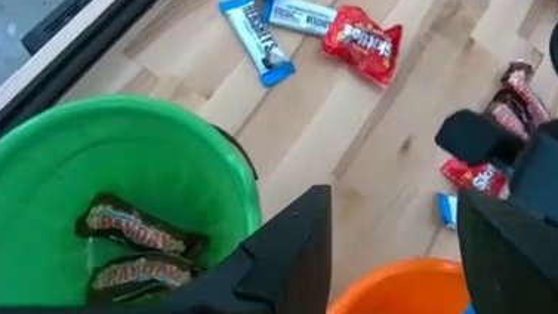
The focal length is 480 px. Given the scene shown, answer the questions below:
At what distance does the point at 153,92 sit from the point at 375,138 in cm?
21.1

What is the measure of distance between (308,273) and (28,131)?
269 mm

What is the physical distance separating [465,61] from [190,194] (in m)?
0.32

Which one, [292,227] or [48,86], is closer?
[292,227]

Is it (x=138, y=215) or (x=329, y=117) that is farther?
(x=329, y=117)

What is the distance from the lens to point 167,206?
0.41m

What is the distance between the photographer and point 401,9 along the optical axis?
1.638 feet

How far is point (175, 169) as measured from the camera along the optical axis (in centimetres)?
38.5

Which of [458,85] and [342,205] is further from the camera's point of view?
[458,85]

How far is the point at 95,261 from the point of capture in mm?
402

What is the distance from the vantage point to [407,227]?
45.2 centimetres

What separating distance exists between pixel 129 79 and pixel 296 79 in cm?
15.1

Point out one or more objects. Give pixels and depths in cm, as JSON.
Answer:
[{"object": "green basket", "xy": [9, 178], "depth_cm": 31.0}]

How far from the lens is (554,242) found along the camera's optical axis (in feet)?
0.24

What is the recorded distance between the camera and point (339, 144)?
0.46 m

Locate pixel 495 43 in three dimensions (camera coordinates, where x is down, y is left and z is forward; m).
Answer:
(-0.128, -0.244, 0.505)

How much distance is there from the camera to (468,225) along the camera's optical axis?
95mm

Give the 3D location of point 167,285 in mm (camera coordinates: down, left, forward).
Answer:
(93, 79, 374)
